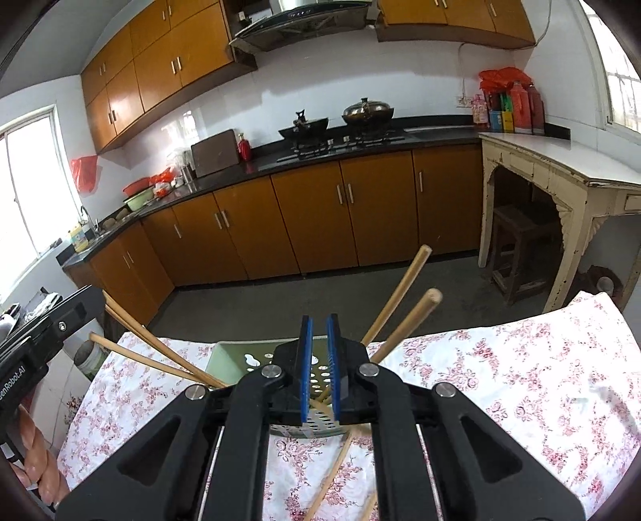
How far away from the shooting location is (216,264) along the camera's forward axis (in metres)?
1.656

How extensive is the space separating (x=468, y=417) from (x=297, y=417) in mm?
53

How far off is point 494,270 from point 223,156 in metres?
2.008

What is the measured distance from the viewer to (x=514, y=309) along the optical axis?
95.5 centimetres

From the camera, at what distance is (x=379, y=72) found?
1.304m

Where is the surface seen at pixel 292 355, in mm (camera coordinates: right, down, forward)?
(-11, 37, 91)

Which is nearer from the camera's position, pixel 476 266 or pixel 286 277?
pixel 476 266

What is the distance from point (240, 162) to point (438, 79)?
63.48 inches

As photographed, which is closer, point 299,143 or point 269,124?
point 299,143

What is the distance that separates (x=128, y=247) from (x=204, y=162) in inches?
35.41

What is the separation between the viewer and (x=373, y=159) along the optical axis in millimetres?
1155

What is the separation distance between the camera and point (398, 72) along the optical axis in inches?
50.41

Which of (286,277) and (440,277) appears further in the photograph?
(286,277)

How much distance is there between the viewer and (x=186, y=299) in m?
1.782

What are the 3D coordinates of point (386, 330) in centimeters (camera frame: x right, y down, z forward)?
(31.0, 32.8, 109.5)

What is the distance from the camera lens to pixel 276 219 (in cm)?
140.9

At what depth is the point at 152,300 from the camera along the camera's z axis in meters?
1.571

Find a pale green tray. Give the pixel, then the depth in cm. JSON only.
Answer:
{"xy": [245, 359], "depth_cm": 25.6}
